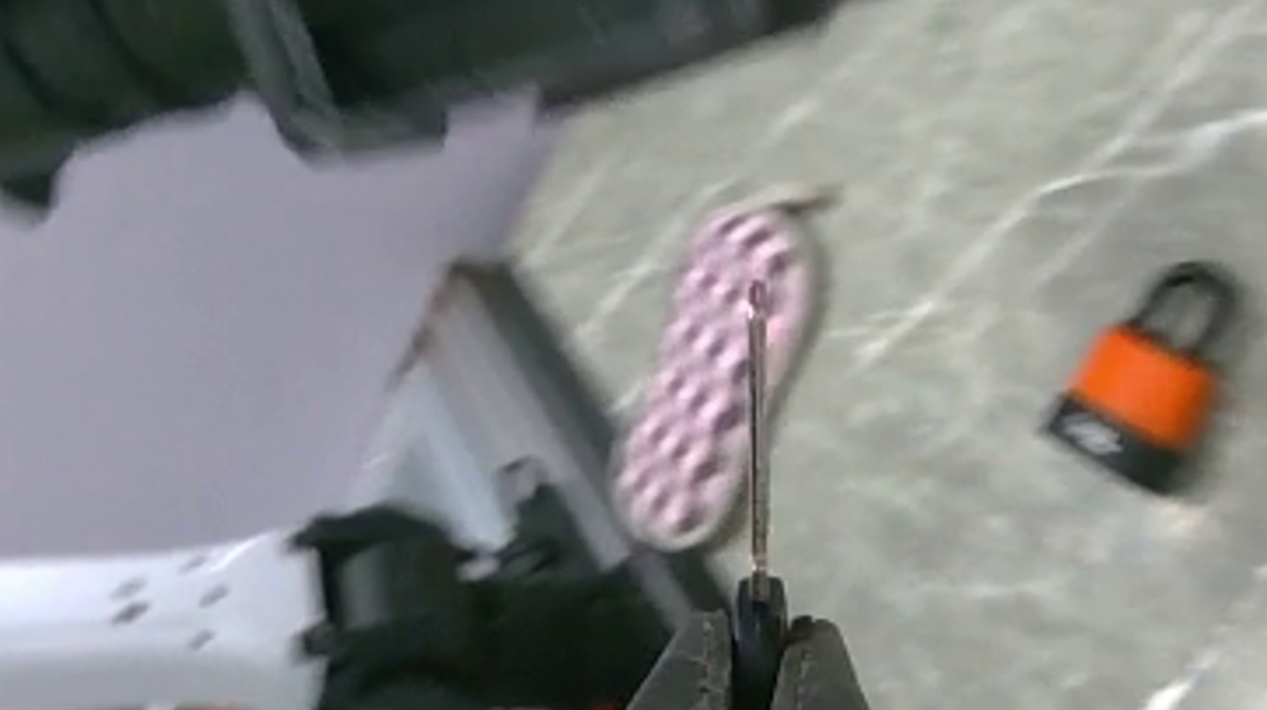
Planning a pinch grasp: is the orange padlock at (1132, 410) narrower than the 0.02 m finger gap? no
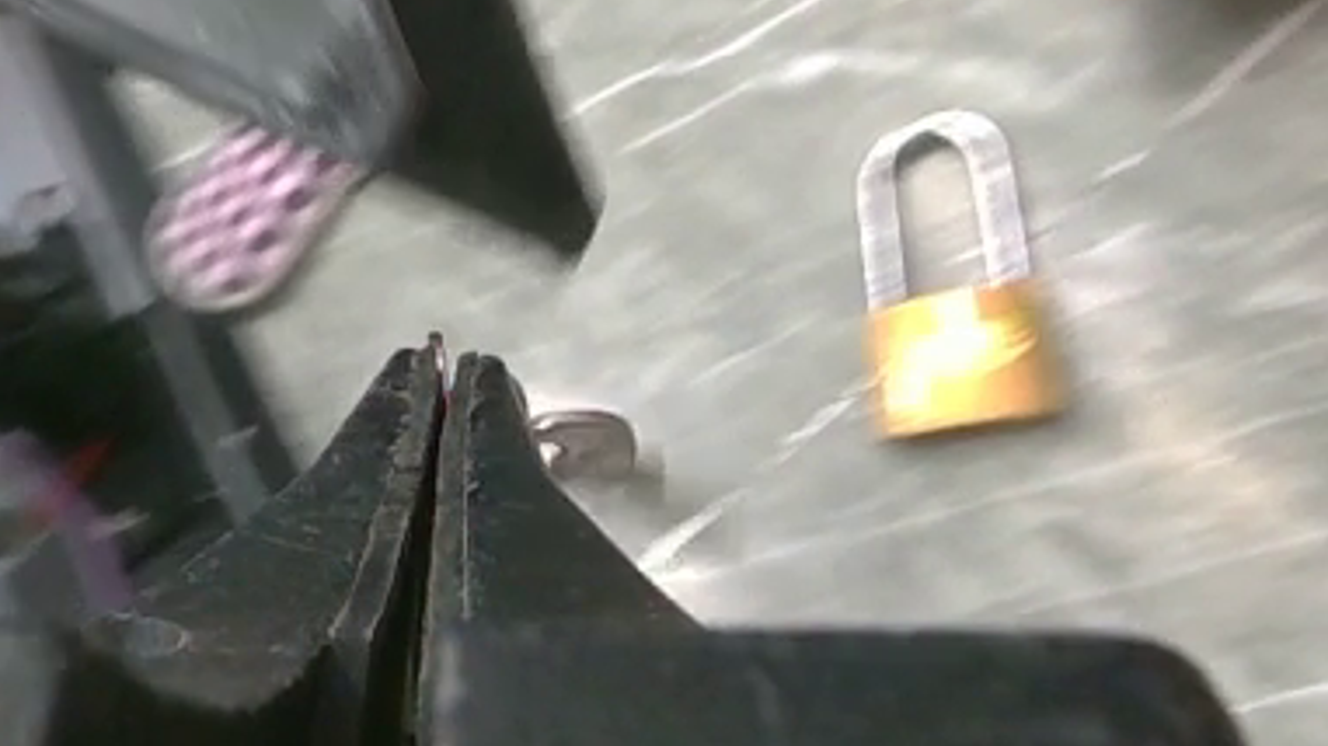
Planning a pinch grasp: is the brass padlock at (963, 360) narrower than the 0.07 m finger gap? yes
